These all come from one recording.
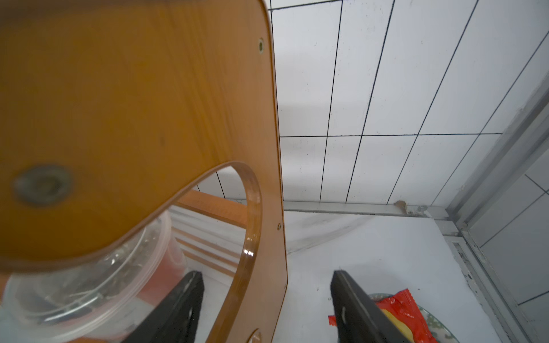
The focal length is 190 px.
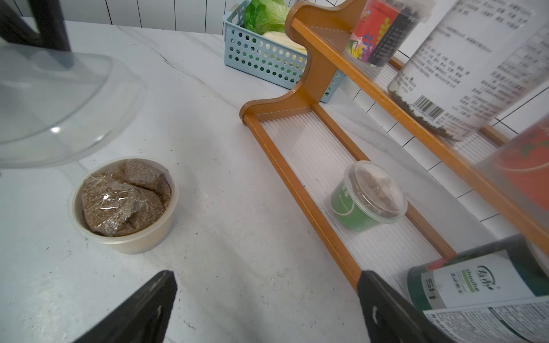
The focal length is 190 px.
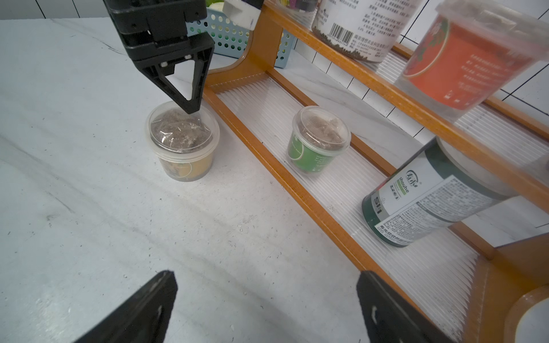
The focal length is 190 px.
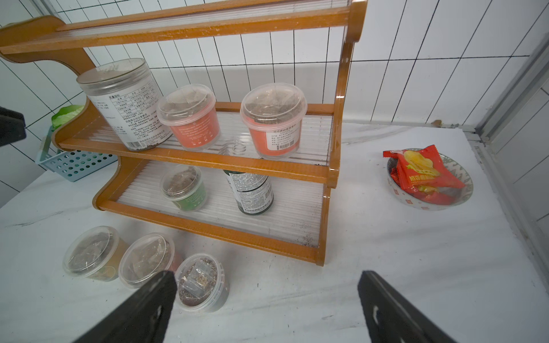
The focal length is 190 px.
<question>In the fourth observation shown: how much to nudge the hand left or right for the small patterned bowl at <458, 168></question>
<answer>Right by 32.4 centimeters</answer>
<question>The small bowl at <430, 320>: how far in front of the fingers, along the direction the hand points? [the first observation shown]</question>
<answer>4.9 centimeters</answer>
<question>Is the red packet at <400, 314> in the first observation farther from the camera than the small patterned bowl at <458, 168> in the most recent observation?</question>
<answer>No</answer>
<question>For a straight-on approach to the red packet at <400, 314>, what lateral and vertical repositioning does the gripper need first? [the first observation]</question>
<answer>Right by 13.5 centimeters, down by 12.1 centimeters</answer>
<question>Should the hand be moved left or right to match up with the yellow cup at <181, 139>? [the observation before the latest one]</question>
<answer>Left</answer>
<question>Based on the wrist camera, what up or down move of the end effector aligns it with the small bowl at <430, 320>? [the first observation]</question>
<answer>Down by 12.5 centimeters</answer>
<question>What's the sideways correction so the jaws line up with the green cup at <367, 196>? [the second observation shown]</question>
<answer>Right by 11.2 centimeters</answer>
